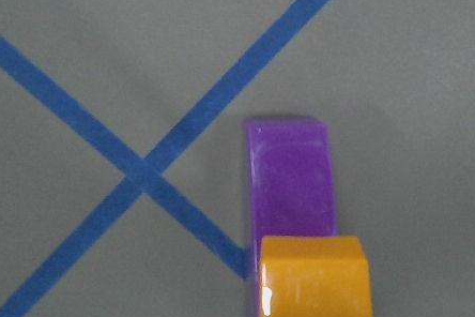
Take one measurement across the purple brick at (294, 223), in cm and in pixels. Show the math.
Actual size ≈ 3.1 cm
Edge pixels: (252, 225), (336, 223)
Size in pixels = √((336 − 252)² + (225 − 223)²) = 84 px
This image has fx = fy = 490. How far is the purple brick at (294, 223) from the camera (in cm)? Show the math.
Depth = focal length × actual size ÷ size in pixels = 490 × 3.1 ÷ 84 = 18.1 cm
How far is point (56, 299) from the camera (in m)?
0.209
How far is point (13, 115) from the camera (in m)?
0.199
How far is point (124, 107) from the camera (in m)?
0.201
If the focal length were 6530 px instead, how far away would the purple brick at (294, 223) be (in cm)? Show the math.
Depth = focal length × actual size ÷ size in pixels = 6530 × 3.1 ÷ 84 = 241.0 cm
